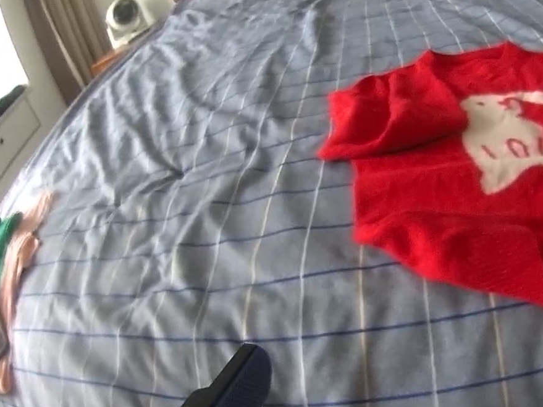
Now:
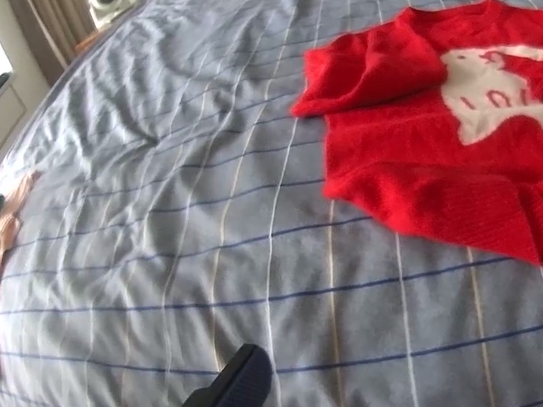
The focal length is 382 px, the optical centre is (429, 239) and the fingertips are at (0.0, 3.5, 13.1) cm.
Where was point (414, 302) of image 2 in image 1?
[440, 343]
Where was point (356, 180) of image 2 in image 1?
[387, 228]
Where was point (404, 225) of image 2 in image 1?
[432, 272]
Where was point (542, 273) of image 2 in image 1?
out of view
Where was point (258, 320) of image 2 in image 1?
[290, 356]
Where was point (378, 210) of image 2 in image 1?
[407, 257]
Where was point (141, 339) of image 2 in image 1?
[170, 369]
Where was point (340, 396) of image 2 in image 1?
out of view
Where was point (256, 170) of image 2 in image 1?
[286, 211]
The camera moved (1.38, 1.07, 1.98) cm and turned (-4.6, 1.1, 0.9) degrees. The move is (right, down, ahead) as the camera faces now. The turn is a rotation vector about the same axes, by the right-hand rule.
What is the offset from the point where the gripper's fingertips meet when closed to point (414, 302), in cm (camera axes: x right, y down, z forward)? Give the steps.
Match in image 1: (440, 343)
Lens distortion: small
Corrected for the turn = (440, 343) rotated by (4.6, -1.1, -0.9) degrees = (434, 311)
Shift in x = 434 - 414 = 20 px
Pixels from centre = 434 - 429 = 5 px
Depth = (focal length * move right - pixels from centre * move ahead) / shift = (382 * 1.38 - 5 * 1.98) / 20 = (527.16 - 9.9) / 20 = 517.26 / 20 = 25.9 cm
Right of the camera = (x - centre x) * depth / focal length = (414 - 429) * 25.9 / 382 = -1.0 cm
Down from the camera = (y - centre y) * depth / focal length = (302 - 239) * 25.9 / 382 = 4.3 cm
From the fingertips = (right, down, depth) - fingertips = (-1.0, 4.3, 25.9) - (0.0, 3.5, 13.1) = (-1.0, 0.8, 12.8) cm
Between the fingers? no
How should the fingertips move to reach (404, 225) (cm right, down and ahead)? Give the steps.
Match in image 1: (432, 272)
Lens distortion: small
Corrected for the turn = (432, 272) rotated by (4.6, -1.1, -0.9) degrees = (425, 241)
Shift in x = 425 - 404 = 21 px
Pixels from centre = 425 - 429 = -4 px
Depth = (focal length * move right - pixels from centre * move ahead) / shift = (382 * 1.38 - (-4) * 1.98) / 21 = (527.16 - (-7.92)) / 21 = 535.08 / 21 = 25.5 cm
Right of the camera = (x - centre x) * depth / focal length = (404 - 429) * 25.5 / 382 = -1.7 cm
Down from the camera = (y - centre y) * depth / focal length = (225 - 239) * 25.5 / 382 = -0.9 cm
From the fingertips = (right, down, depth) - fingertips = (-1.7, -0.9, 25.5) - (0.0, 3.5, 13.1) = (-1.7, -4.4, 12.4) cm
Between the fingers? no
